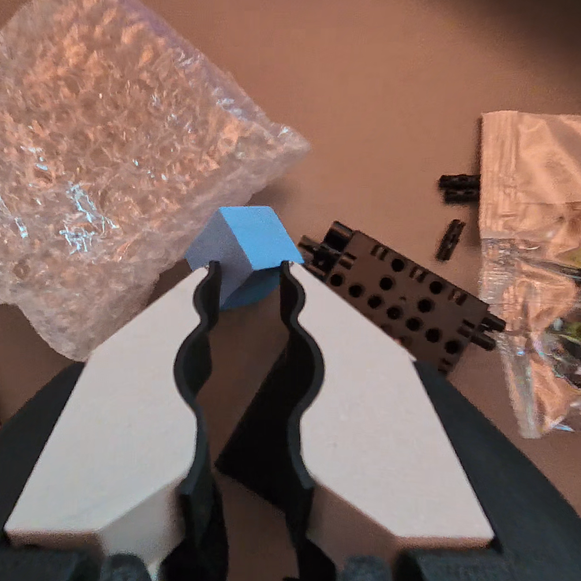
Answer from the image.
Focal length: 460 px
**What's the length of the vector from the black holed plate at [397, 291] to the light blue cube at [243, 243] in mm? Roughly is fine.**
64

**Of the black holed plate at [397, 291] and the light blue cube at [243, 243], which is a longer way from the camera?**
black holed plate

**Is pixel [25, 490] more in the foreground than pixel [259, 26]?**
Yes.

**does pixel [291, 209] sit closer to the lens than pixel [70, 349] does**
No.

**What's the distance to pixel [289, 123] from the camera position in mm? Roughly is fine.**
206

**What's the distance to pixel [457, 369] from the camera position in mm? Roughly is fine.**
198

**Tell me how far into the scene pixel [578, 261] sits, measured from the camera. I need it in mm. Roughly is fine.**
193

